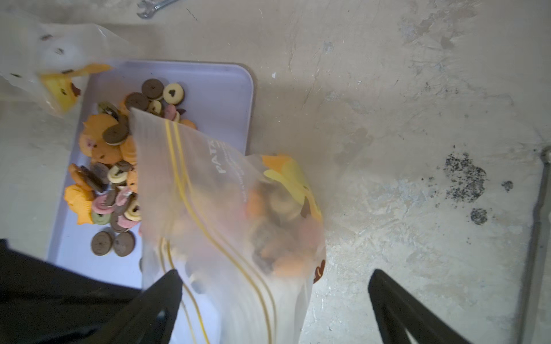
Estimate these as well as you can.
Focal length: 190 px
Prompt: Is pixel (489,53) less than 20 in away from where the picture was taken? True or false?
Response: true

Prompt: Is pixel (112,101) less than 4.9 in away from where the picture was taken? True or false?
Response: false

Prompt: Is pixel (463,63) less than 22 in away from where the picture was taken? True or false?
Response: true

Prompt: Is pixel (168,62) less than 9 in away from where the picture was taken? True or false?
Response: false

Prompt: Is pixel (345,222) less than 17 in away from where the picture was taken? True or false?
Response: true

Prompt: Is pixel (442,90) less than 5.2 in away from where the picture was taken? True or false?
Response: false

